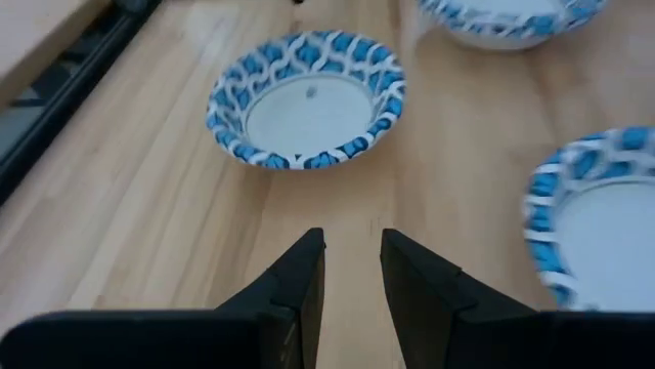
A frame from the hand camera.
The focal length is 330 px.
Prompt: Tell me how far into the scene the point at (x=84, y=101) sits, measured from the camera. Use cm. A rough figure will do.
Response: 42 cm.

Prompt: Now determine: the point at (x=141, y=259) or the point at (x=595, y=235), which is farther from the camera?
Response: The point at (x=141, y=259).

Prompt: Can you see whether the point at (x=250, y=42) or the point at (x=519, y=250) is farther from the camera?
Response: The point at (x=250, y=42).

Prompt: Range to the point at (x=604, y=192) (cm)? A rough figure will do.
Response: 24 cm.

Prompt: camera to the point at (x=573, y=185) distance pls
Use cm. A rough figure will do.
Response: 23 cm.

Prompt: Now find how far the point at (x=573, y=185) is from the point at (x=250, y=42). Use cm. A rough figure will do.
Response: 41 cm.

